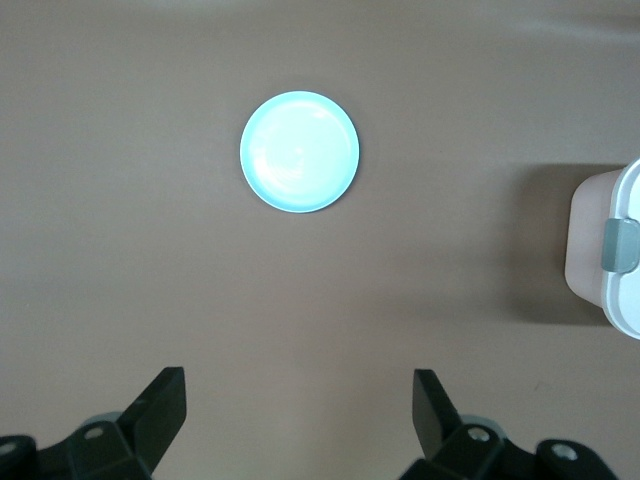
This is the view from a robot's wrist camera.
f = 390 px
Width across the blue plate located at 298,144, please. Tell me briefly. Roughly 18.5 centimetres.
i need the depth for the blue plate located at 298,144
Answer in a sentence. It's roughly 61.1 centimetres from the lens.
